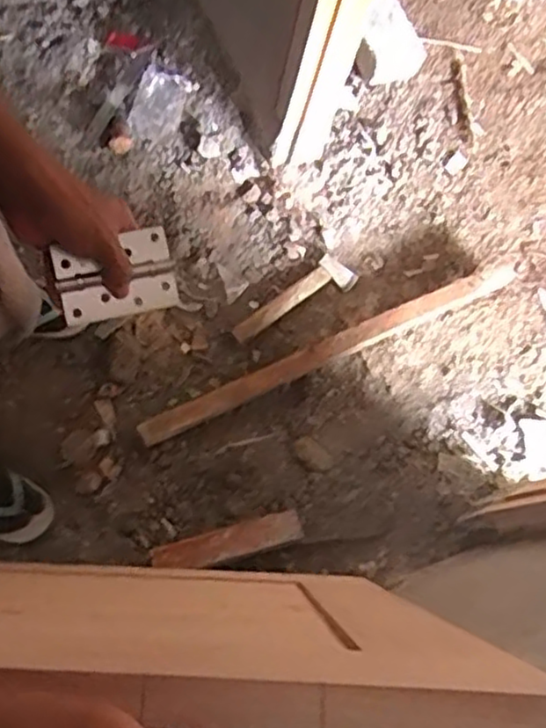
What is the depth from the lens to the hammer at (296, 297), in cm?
145.7
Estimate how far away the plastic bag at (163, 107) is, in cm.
153.7
